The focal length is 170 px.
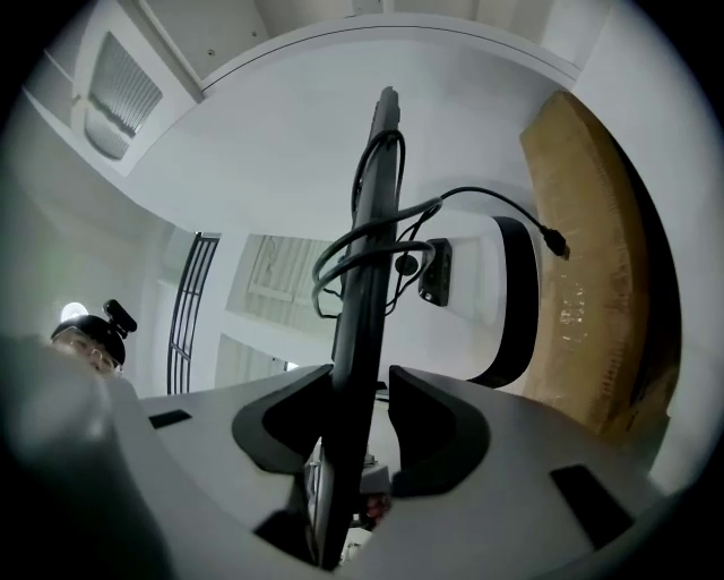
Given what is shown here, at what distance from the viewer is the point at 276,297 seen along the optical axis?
216.3cm

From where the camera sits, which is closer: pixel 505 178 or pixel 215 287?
pixel 505 178

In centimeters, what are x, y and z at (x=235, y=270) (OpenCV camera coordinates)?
(-116.5, -15.5, 134.6)

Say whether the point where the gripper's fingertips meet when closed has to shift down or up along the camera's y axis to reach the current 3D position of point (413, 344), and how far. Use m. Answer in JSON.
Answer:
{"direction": "down", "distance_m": 0.075}

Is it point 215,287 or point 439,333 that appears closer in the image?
point 439,333

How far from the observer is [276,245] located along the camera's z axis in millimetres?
2071

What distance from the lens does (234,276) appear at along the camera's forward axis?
1332 mm

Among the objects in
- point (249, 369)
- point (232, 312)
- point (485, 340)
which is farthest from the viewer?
point (249, 369)

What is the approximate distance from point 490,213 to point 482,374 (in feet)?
1.920

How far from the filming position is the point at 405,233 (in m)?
0.424

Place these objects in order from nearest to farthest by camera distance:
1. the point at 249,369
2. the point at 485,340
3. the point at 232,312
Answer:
the point at 485,340, the point at 232,312, the point at 249,369

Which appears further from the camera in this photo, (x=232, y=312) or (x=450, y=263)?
(x=232, y=312)

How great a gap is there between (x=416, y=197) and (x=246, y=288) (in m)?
1.659

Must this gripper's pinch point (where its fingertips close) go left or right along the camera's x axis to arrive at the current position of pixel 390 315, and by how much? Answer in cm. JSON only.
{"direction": "right", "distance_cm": 6.7}

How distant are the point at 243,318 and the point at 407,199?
1450 mm

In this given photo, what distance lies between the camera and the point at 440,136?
1.110 ft

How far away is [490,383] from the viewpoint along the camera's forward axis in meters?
0.327

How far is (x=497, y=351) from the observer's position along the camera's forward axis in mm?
305

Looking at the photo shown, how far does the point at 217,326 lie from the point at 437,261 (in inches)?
69.95

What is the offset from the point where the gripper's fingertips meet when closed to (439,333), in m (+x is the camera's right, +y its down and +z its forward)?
(0.170, 0.047, 0.239)

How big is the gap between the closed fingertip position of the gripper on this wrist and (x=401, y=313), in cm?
27.8

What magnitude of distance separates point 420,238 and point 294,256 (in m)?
2.412

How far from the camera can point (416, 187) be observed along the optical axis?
1.827 ft

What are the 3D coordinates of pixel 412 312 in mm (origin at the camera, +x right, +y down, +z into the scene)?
(106, 54, 364)

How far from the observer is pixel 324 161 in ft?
1.691

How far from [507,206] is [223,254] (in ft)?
6.964

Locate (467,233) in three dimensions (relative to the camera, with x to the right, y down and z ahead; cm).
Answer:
(26.4, -13.6, 38.8)
